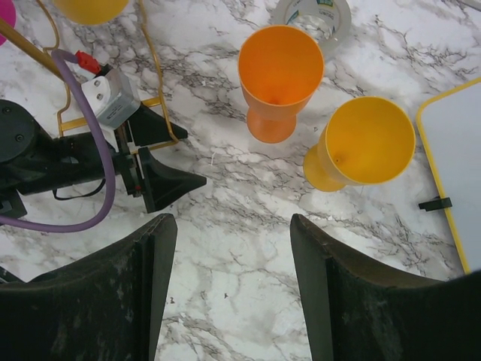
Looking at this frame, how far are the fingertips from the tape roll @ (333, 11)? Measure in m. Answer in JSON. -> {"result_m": 0.410}
